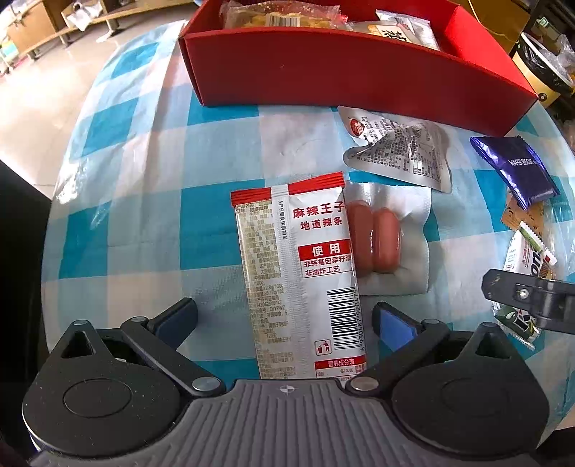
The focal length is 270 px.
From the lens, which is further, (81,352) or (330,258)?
(330,258)

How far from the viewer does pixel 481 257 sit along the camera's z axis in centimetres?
15.6

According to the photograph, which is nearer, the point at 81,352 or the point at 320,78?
the point at 81,352

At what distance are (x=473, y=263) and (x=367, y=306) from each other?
0.288 ft

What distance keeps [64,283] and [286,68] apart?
0.221 m

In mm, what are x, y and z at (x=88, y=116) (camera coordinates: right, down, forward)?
(-202, -127, 193)

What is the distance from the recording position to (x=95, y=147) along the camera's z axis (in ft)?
0.588

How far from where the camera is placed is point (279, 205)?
5.35 inches

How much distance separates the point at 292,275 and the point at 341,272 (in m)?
0.024

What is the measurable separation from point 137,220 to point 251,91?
0.122m

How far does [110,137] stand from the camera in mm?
181

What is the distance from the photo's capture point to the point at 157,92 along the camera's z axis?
19.4 cm

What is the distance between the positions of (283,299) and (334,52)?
15.2cm

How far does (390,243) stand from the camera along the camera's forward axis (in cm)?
14.4

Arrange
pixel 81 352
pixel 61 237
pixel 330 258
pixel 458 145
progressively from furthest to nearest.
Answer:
pixel 458 145, pixel 61 237, pixel 330 258, pixel 81 352

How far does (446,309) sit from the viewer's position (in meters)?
0.147

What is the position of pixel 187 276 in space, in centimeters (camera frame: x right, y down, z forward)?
(-5.9, 2.1, 14.9)

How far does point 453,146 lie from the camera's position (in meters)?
0.183

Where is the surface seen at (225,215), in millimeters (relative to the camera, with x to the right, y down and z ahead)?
(-38, -16, 161)

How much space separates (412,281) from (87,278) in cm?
21.5

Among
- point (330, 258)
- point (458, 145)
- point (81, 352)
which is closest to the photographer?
point (81, 352)

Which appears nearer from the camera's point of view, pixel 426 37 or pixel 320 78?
pixel 320 78

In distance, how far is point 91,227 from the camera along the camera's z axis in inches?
6.19
